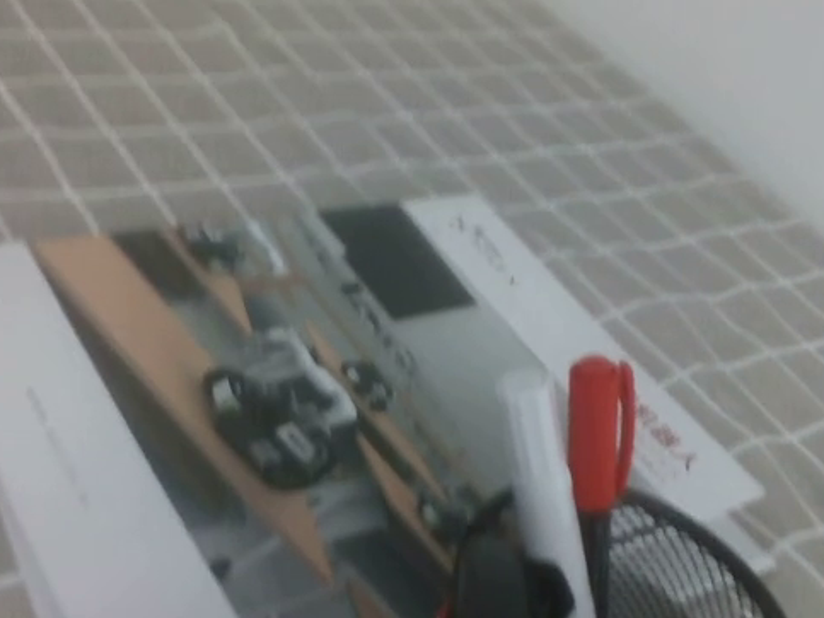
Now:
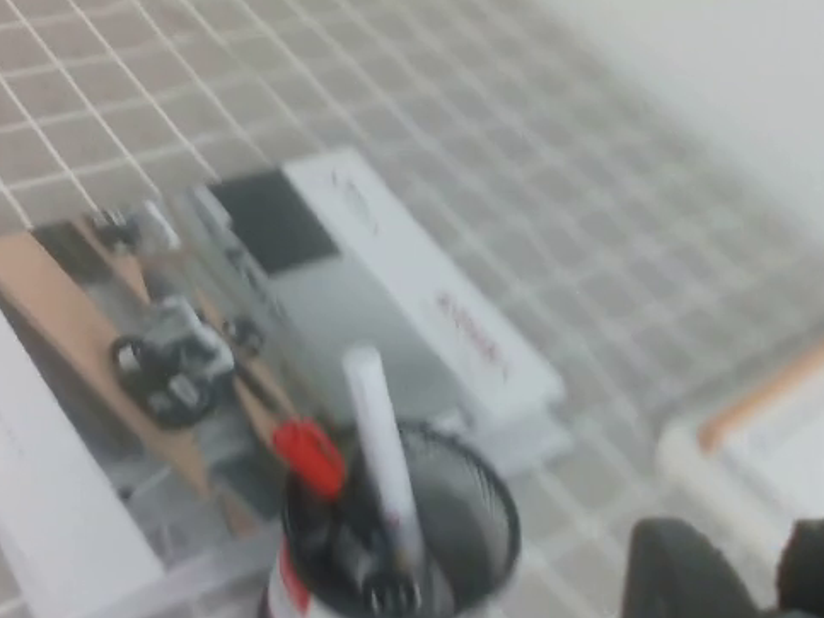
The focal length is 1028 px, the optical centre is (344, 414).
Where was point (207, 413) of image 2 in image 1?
[325, 474]
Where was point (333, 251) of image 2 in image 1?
[466, 300]
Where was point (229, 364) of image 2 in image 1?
[350, 416]
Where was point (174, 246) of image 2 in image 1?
[280, 272]
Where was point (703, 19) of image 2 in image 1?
out of view
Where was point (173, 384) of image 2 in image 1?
[281, 433]
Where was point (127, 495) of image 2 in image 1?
[222, 571]
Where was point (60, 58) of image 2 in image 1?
[141, 72]
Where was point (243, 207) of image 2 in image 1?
[358, 239]
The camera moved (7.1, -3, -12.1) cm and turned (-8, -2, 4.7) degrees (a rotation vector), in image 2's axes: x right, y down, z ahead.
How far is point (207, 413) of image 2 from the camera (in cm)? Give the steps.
In image 1: (325, 474)
Lens distortion: small
With the camera's turn undone = (325, 474) rotated by (8, 2, -4.7) degrees = (360, 330)
Parallax in x = 360 - 207 = 153 px
Pixels from centre = 360 - 344 = 16 px
Depth = (focal length * move right - pixels from centre * move ahead) / parallax = (1028 * 7.1 - 16 * (-12.1)) / 153 = (7298.8 - (-193.6)) / 153 = 7492.4 / 153 = 49.0 cm
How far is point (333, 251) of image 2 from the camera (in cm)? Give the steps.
In image 1: (466, 300)
Lens distortion: small
With the camera's turn undone = (466, 300) rotated by (8, 2, -4.7) degrees = (490, 139)
Parallax in x = 490 - 333 = 157 px
Pixels from centre = 490 - 344 = 146 px
Depth = (focal length * move right - pixels from centre * move ahead) / parallax = (1028 * 7.1 - 146 * (-12.1)) / 157 = (7298.8 - (-1766.6)) / 157 = 9065.4 / 157 = 57.7 cm
